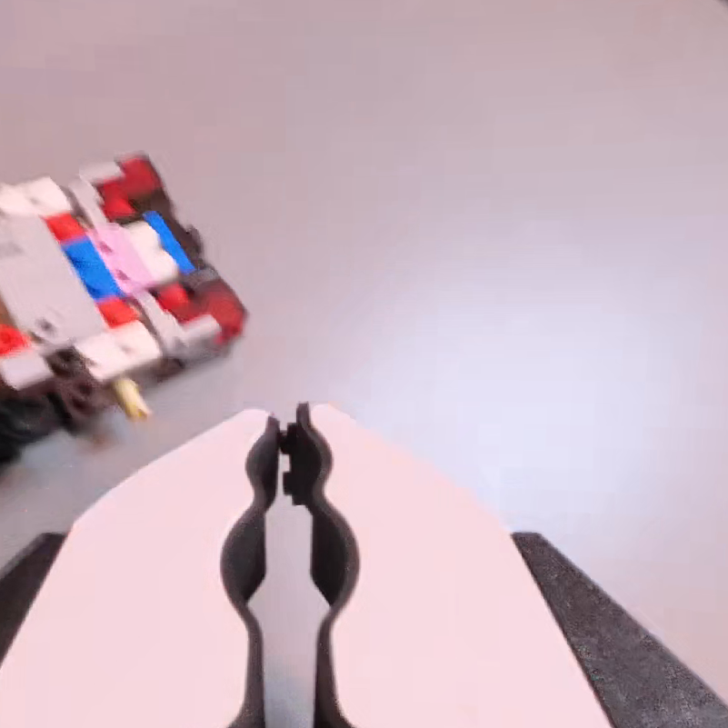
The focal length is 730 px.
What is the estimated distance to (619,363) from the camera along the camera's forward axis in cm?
22.5

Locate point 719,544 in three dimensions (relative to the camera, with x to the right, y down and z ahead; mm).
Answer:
(96, 52, 206)

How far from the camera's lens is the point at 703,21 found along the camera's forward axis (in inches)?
12.83

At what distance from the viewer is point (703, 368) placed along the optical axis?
23.6 cm

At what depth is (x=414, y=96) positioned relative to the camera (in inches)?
9.79

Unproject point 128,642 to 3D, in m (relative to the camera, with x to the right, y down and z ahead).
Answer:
(-0.026, 0.031, 0.074)

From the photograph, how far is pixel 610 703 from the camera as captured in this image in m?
0.072

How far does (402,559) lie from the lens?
9.0cm

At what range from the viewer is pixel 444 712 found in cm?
6.9

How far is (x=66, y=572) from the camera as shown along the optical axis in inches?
3.27

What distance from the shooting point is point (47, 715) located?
65 mm
